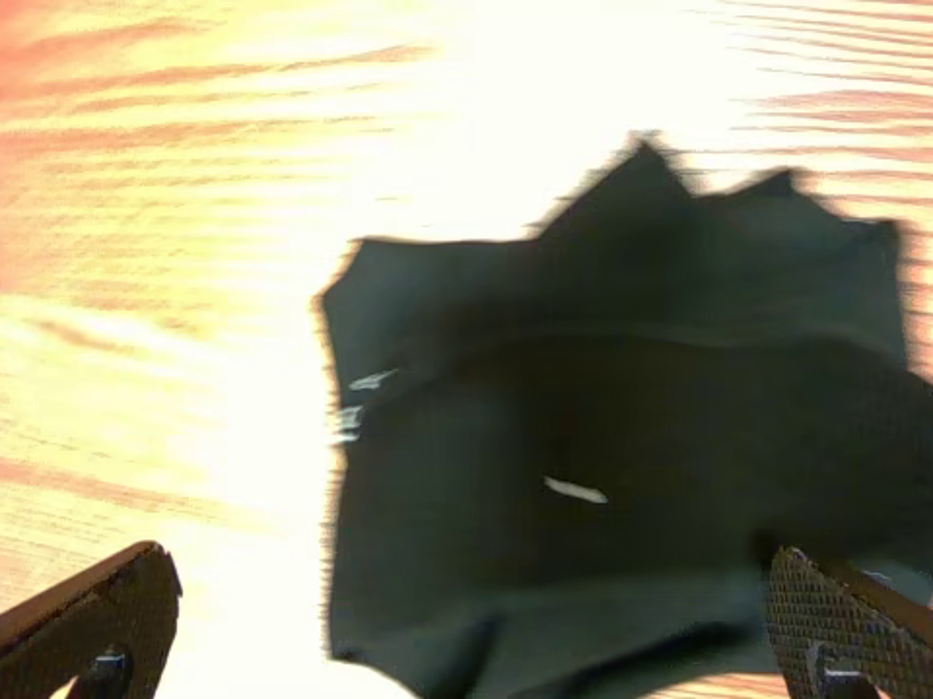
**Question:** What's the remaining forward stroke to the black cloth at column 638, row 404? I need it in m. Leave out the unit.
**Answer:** 0.124

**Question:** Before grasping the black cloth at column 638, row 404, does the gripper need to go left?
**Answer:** No.

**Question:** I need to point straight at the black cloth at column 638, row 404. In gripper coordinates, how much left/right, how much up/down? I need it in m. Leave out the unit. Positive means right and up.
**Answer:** [0.059, -0.041]

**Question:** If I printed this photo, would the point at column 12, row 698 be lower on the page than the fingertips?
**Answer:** Yes.

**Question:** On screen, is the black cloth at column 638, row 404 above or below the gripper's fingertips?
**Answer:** Above.

